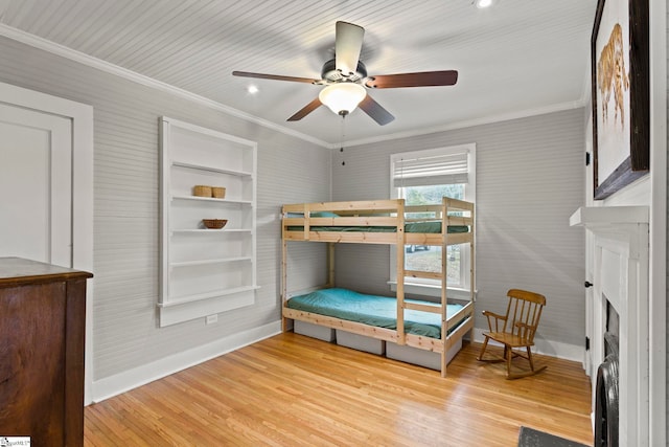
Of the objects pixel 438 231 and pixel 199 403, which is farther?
pixel 438 231

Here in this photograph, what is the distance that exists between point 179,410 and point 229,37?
277cm

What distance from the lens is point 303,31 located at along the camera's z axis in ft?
7.29

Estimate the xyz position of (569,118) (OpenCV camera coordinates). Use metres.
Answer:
(2.44, -1.09, 3.43)

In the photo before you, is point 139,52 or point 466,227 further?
point 466,227

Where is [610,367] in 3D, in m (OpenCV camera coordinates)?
(1.12, 0.59, 1.34)

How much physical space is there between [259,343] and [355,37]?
335 cm

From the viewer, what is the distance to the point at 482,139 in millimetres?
3943

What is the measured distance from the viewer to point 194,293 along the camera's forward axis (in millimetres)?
3381

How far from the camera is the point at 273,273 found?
4238mm

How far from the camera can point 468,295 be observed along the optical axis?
3938 mm

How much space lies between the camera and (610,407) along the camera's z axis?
1248 mm

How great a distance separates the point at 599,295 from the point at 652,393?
1.24 meters

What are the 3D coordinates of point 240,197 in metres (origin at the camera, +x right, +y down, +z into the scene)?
(-1.11, -0.31, 3.91)

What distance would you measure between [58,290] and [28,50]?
2.42 m

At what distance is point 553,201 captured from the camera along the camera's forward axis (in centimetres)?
353

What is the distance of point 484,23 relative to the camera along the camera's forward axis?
2113 mm

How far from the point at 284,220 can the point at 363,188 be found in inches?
52.2

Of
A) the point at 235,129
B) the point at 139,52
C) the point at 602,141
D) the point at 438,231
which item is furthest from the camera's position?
the point at 235,129

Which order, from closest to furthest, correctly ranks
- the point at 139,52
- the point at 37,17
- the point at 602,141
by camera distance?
the point at 602,141 < the point at 37,17 < the point at 139,52

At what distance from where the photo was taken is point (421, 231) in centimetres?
329

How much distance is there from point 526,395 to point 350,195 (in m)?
3.25

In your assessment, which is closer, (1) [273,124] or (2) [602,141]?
(2) [602,141]
